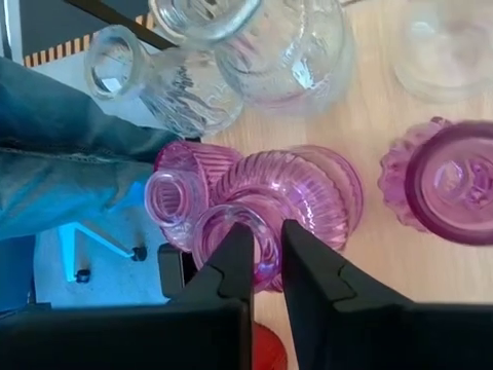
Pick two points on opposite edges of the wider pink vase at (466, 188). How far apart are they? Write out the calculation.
Actual size ~ 3.7 cm
Edges: (463, 242), (472, 121)
Size in the image = sqrt((472 - 463)**2 + (242 - 121)**2) = 121 px
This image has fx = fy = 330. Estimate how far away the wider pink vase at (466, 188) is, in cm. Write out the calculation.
Depth = focal length * actual size / size in the image = 330 * 3.7 / 121 = 10.1 cm
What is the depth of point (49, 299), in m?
1.714
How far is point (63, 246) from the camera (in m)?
1.483
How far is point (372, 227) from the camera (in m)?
0.216
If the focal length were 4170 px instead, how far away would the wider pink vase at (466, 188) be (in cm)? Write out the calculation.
Depth = focal length * actual size / size in the image = 4170 * 3.7 / 121 = 127.5 cm
